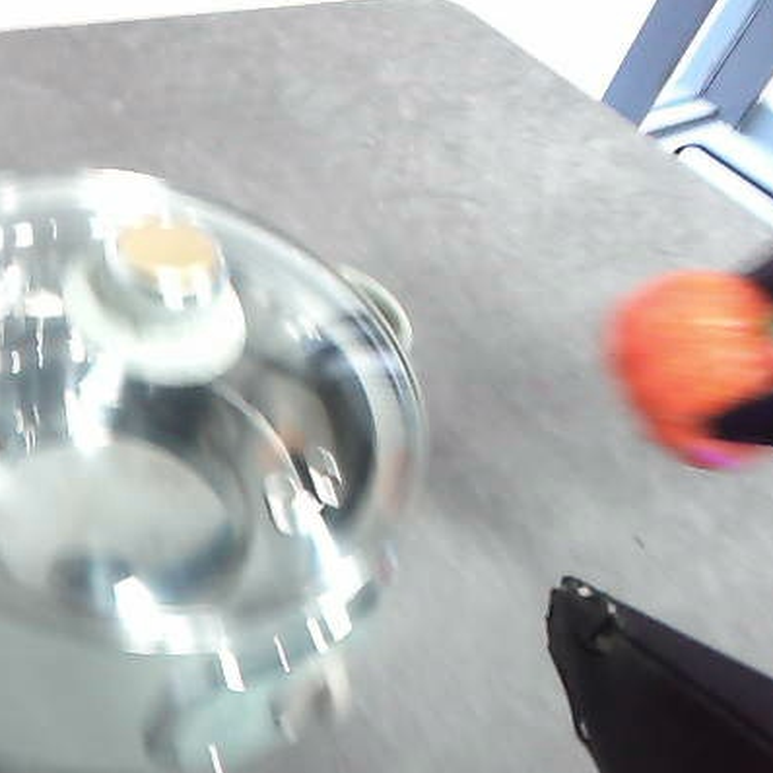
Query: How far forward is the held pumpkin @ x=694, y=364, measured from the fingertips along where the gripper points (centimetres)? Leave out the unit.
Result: 16.6
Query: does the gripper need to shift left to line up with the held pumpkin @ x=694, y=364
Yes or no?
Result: no
